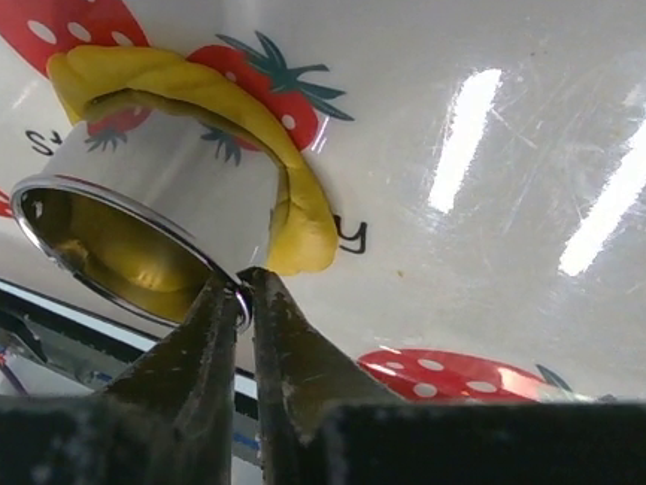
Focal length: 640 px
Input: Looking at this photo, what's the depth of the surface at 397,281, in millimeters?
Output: That's 176 mm.
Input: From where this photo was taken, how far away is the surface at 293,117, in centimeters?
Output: 13.3 cm or so.
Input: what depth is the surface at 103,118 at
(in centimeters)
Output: Close to 13.1 cm.
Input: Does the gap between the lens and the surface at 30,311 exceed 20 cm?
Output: Yes.
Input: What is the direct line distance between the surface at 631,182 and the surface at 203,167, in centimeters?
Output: About 7.8 cm apart.
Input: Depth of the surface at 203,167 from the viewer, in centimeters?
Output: Close to 12.8 cm.
